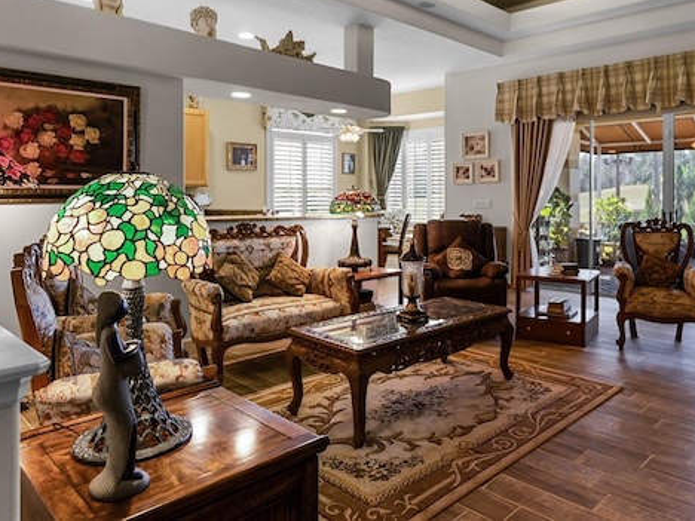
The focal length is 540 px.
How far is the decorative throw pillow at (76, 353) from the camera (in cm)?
257.8
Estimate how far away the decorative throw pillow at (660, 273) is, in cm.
468.8
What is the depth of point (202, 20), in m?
4.621
